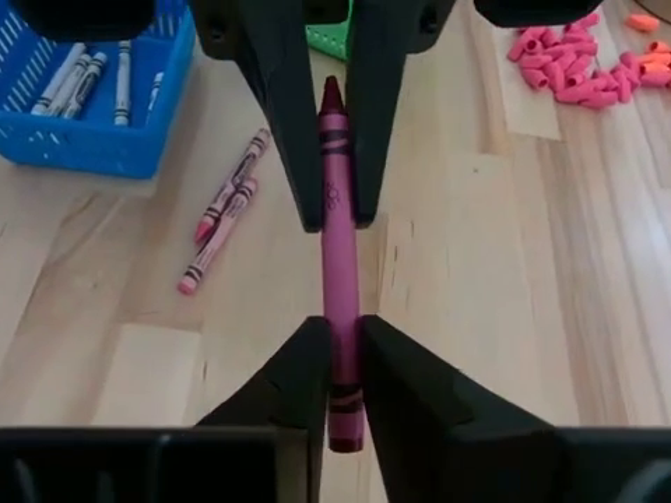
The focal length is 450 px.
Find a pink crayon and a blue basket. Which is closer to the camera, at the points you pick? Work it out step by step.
Pink crayon: at (340, 236), depth ≈ 10.8 cm
Blue basket: at (2, 63), depth ≈ 26.5 cm
Comparison: 10.8 < 26.5
Answer: pink crayon
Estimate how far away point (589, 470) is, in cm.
3.5
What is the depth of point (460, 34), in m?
0.380
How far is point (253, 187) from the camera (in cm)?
27.7
